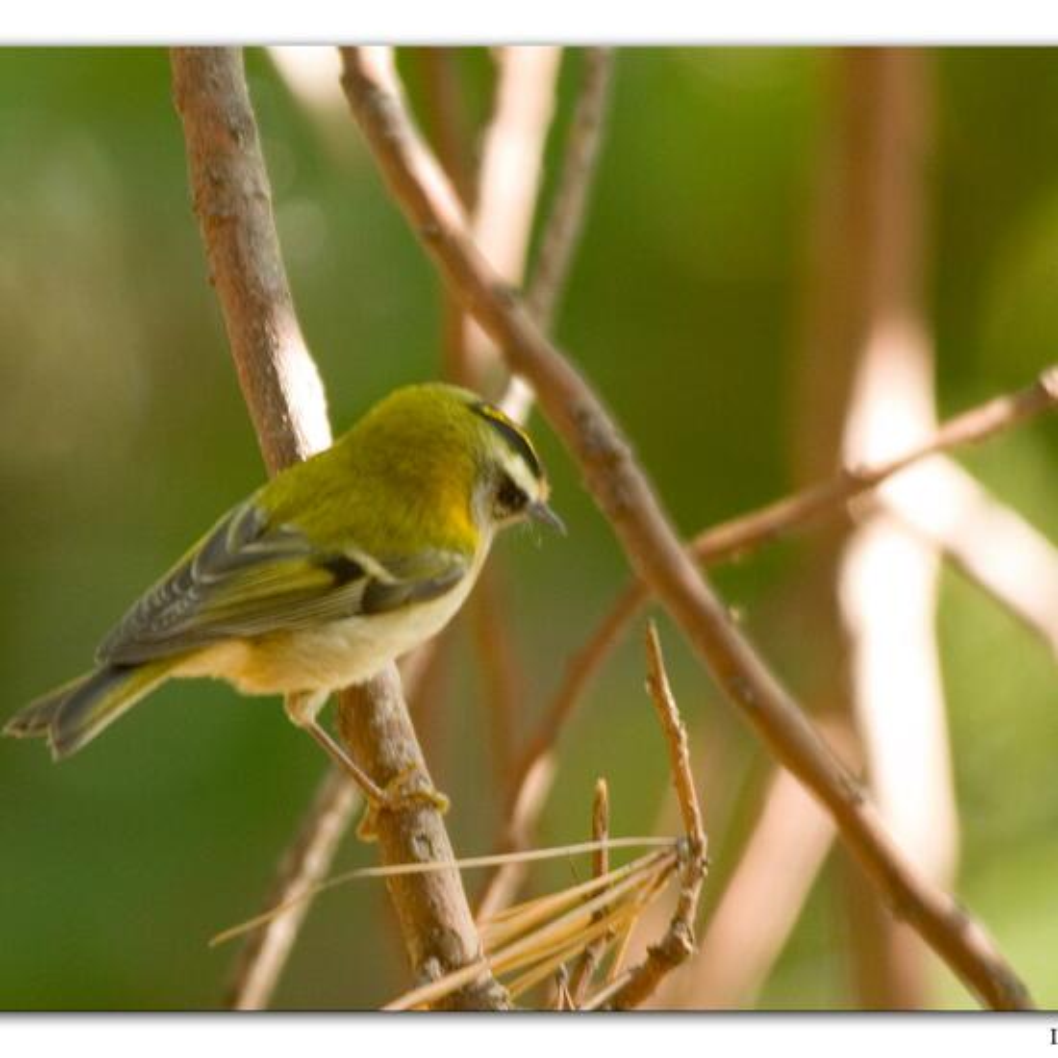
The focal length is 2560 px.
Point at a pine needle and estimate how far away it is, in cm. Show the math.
Position in the image: (437, 868)
Opposite edges: (210, 941), (668, 837)
Size in pixels = √((668 - 210)² + (941 - 837)²) = 470 px
Physical size ≈ 6.5 cm
Depth = focal length × physical size / size in pixels = 2560 × 6.5 / 470 = 35.4 cm
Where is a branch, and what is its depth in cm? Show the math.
Position in the image: (304, 433)
Opposite edges: (189, 49), (458, 1003)
Size in pixels = √((458 - 189)² + (1003 - 49)²) = 991 px
Physical size ≈ 15.5 cm
Depth = focal length × physical size / size in pixels = 2560 × 15.5 / 991 = 40.0 cm
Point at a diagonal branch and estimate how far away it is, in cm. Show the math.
Position in the image: (658, 533)
Opposite edges: (343, 49), (989, 1003)
Size in pixels = √((989 - 343)² + (1003 - 49)²) = 1152 px
Physical size ≈ 16.8 cm
Depth = focal length × physical size / size in pixels = 2560 × 16.8 / 1152 = 37.3 cm
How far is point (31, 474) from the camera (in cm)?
47.0
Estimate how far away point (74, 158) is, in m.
0.49
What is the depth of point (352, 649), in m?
0.39
